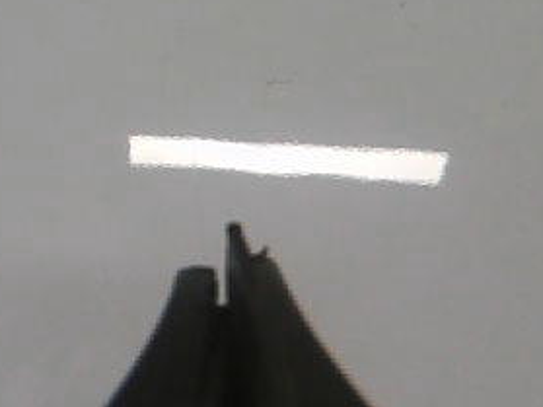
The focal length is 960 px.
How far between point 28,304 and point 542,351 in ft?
0.57

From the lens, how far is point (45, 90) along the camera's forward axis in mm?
333

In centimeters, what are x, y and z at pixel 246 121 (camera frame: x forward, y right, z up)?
(33.6, -0.9, 2.9)

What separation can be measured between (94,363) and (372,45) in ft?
0.48

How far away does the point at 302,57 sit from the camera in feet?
1.11

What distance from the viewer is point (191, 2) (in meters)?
0.34

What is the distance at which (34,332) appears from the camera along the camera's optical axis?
1.086 feet

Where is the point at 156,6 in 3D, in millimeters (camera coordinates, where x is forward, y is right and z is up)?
(335, -41, 70)

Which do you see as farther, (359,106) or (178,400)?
(359,106)

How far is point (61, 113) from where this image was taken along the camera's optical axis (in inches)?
13.10

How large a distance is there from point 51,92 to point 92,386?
0.10m

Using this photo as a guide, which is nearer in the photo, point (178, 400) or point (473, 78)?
point (178, 400)

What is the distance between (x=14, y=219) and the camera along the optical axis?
0.33 m

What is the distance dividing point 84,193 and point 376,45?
0.12 meters

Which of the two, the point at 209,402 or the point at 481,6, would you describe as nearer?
the point at 209,402

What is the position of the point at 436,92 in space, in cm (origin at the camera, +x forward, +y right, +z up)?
(34.0, 5.8, 3.9)

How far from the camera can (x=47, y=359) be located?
33.1 centimetres

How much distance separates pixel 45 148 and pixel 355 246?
0.11m

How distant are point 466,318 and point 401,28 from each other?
10.2 centimetres

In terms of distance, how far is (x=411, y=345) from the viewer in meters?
0.34

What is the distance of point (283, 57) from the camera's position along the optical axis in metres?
0.34
